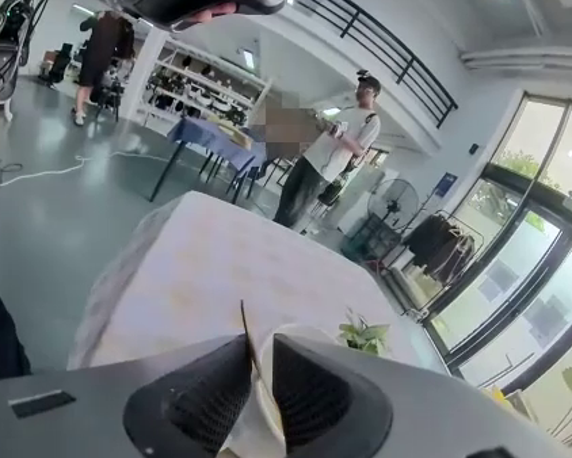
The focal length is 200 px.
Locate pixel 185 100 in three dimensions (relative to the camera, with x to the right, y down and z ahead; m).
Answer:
(-1.462, -1.947, 2.561)

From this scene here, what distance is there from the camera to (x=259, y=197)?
123.47 inches

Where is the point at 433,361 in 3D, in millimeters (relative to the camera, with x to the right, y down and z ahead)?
(1804, 1543, 1936)

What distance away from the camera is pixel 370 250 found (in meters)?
3.533

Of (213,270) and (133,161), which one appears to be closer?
(213,270)

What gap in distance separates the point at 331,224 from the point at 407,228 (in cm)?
155.3

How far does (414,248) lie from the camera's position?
9.082ft

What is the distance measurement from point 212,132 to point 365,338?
1451 millimetres

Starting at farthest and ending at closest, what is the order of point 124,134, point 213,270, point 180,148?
point 124,134
point 180,148
point 213,270

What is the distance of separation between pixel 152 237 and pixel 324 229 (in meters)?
3.497

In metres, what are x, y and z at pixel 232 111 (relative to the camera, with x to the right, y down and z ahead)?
(-0.823, -1.899, 2.970)

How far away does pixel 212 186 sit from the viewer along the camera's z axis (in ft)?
7.692

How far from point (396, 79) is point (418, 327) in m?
3.892

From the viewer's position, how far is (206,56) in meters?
2.385

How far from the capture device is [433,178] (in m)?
3.199

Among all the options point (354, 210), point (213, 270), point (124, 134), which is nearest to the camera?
point (213, 270)

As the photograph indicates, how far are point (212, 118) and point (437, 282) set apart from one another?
13.442 feet

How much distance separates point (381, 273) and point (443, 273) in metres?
1.112

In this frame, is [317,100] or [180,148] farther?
[317,100]

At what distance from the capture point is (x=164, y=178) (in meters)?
1.415

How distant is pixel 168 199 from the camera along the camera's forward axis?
1604 mm

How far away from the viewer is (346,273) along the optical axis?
20.07 inches
